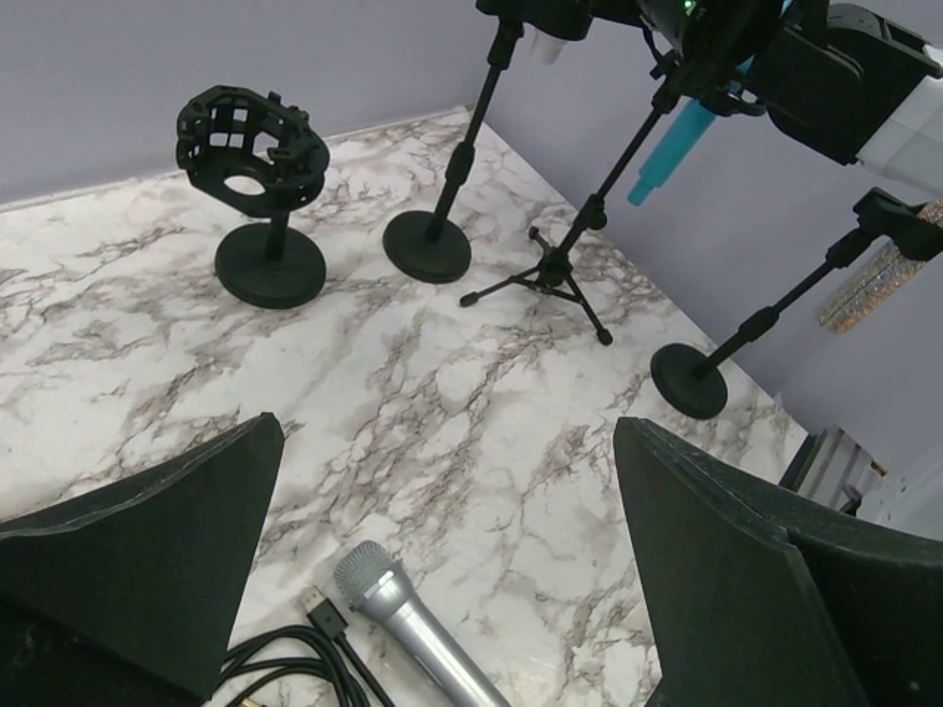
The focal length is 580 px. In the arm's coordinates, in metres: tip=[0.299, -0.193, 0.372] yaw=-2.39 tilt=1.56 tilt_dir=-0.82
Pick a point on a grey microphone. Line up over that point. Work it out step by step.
Grey microphone: at (374, 585)
Going straight down, the gripper lands at: (287, 681)
Error right in the picture ≈ 0.045 m
Error up in the picture ≈ 0.058 m
Picture right, in the arm's axes = (cos(yaw), sin(yaw)) = (cos(-2.39), sin(-2.39)) = (-0.731, -0.683)
Picture up, in the arm's axes = (-sin(yaw), cos(yaw)) = (0.683, -0.731)
Move = error right × picture right + error up × picture up = 0.045 × (-0.731, -0.683) + 0.058 × (0.683, -0.731) = (0.007, -0.073) m
Target = tip + move = (0.299, -0.193) + (0.007, -0.073) = (0.306, -0.266) m
Length of the move = √(0.007² + (-0.073)²) = 0.073 m
Lined up already (within 0.02 m)? 0.073 ≥ 0.02, so no
